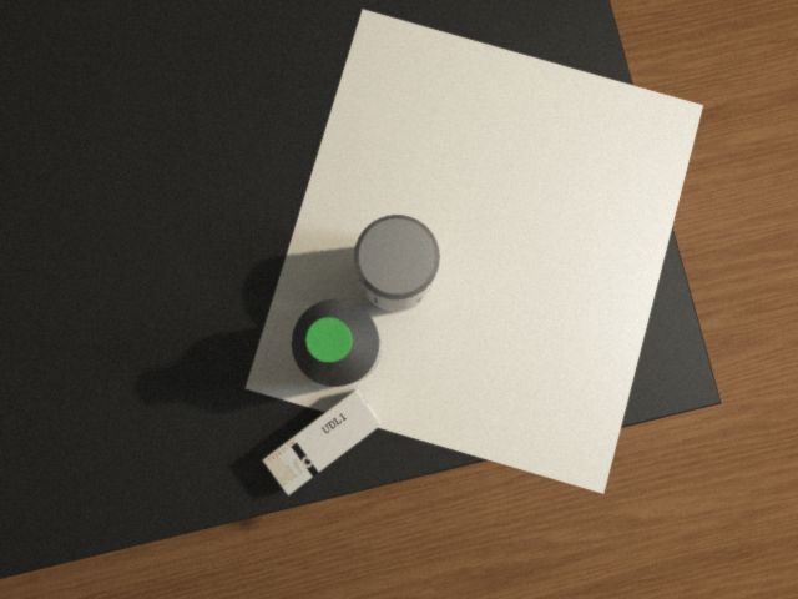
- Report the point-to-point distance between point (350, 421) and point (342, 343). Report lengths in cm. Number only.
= 15
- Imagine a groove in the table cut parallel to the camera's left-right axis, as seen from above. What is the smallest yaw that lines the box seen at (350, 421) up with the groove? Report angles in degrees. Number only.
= 37
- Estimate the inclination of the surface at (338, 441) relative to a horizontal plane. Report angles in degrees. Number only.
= 0
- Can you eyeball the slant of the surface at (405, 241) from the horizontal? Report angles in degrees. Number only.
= 0
